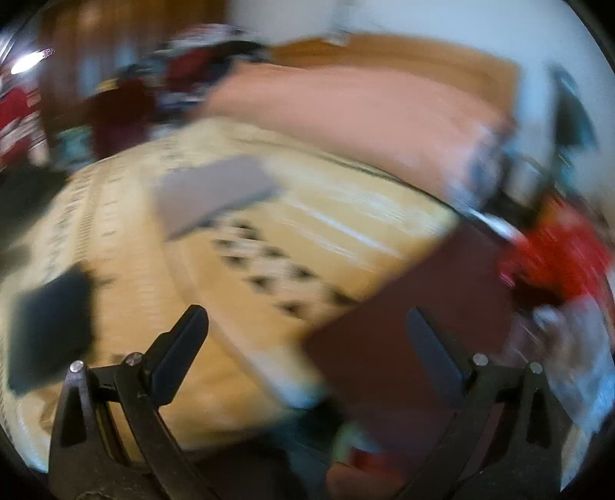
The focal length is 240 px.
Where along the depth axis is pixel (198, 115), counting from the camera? Roughly 121.2 cm
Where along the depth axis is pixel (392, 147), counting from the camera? Roughly 48.1 cm
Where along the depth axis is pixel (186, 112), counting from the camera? Roughly 129.1 cm
